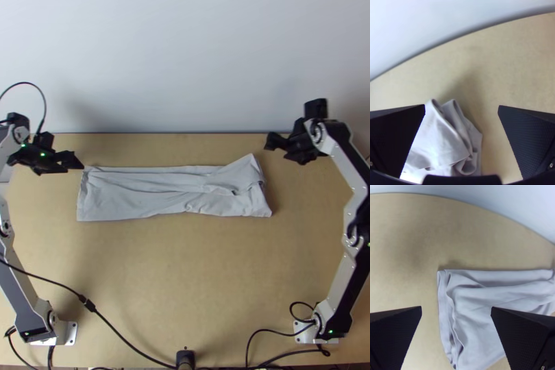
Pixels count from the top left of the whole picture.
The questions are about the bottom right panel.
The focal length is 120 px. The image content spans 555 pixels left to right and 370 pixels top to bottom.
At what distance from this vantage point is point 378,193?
0.132m

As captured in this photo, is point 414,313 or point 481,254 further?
point 481,254

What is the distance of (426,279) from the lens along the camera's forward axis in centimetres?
16.9

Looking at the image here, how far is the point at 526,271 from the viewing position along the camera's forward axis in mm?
307

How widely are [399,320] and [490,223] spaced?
0.268 meters

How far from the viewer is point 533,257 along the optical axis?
1.146ft

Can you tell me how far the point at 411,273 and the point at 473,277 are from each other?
0.107 meters

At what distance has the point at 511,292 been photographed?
255mm

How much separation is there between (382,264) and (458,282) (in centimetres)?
12.3

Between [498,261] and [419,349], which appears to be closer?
[419,349]

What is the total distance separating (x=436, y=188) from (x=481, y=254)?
0.539ft

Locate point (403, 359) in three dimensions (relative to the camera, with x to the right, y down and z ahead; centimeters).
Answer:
(-4.3, 6.0, 6.3)

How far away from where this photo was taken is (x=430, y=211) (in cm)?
18.3

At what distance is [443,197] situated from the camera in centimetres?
21.5

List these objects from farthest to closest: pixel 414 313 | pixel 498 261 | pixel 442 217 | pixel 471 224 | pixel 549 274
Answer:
1. pixel 549 274
2. pixel 498 261
3. pixel 471 224
4. pixel 442 217
5. pixel 414 313

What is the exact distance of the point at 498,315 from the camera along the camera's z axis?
95 millimetres

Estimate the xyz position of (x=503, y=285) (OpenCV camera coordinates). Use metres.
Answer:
(0.091, 0.018, 0.249)

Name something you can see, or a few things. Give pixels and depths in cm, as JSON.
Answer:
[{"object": "t-shirt", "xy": [477, 305], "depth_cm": 20.7}]
